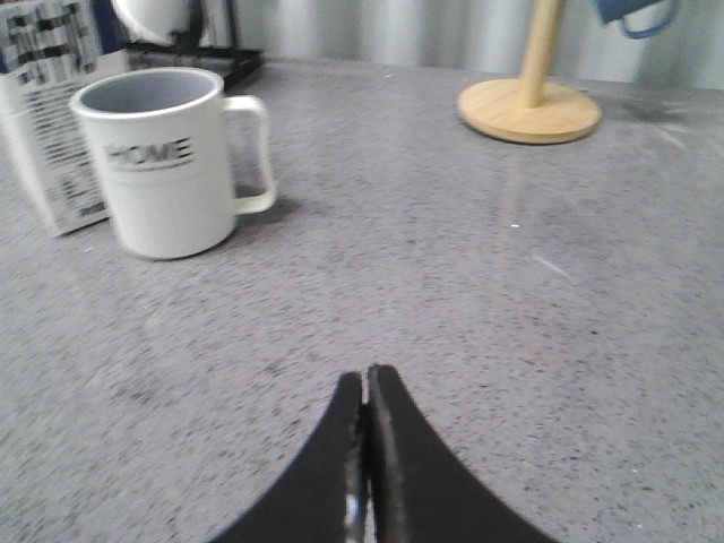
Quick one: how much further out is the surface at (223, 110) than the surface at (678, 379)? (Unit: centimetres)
6 cm.
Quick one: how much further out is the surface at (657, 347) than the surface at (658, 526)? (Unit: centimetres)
7 cm.
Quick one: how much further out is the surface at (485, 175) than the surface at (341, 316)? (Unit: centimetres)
13 cm.
